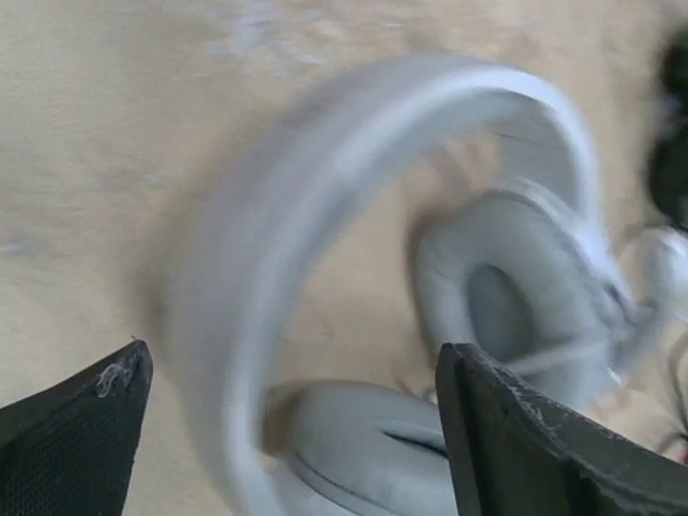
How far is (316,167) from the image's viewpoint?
0.161 meters

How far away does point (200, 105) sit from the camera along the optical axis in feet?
0.740

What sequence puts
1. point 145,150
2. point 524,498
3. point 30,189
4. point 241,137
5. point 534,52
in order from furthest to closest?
point 534,52 > point 241,137 > point 145,150 > point 30,189 > point 524,498

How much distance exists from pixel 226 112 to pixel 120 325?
88 millimetres

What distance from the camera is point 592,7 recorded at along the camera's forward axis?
0.359 meters

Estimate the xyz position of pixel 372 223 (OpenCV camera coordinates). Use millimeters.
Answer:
(13, -16, 283)

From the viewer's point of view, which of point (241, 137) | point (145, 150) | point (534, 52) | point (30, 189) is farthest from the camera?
point (534, 52)

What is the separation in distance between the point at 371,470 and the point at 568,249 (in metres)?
0.106

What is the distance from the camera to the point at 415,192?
0.297 m

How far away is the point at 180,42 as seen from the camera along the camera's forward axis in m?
0.217

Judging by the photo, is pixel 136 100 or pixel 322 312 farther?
pixel 322 312

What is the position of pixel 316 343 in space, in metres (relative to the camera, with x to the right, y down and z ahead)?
(-0.012, 0.038, 0.274)

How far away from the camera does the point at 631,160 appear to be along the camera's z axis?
0.409 meters

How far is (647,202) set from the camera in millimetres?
429

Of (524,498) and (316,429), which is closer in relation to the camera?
(524,498)

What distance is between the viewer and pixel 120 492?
126 millimetres

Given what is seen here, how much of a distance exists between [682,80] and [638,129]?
39 millimetres

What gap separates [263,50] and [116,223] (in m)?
0.087

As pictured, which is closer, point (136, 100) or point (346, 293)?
point (136, 100)

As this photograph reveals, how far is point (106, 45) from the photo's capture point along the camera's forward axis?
7.97 inches

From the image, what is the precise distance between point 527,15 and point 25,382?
0.961 feet

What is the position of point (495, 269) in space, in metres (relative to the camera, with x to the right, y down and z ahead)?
(0.061, 0.005, 0.248)
